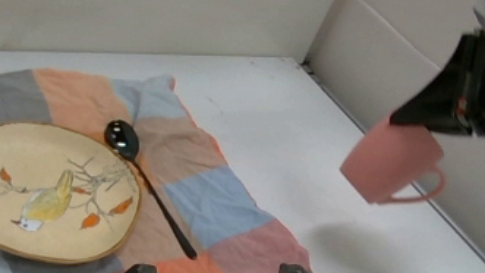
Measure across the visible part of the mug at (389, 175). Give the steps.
Physical size ≈ 10.5 cm
Edge pixels: (363, 199), (433, 137)
Size in pixels = √((433 - 363)² + (199 - 137)²) = 94 px
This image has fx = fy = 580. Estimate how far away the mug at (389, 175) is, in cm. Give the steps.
Depth = focal length · physical size / size in pixels = 580 · 10.5 / 94 = 64.8 cm
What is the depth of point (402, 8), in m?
0.954
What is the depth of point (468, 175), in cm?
90.4
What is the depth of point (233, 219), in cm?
66.4
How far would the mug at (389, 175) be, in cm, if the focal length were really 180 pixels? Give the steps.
Depth = focal length · physical size / size in pixels = 180 · 10.5 / 94 = 20.1 cm
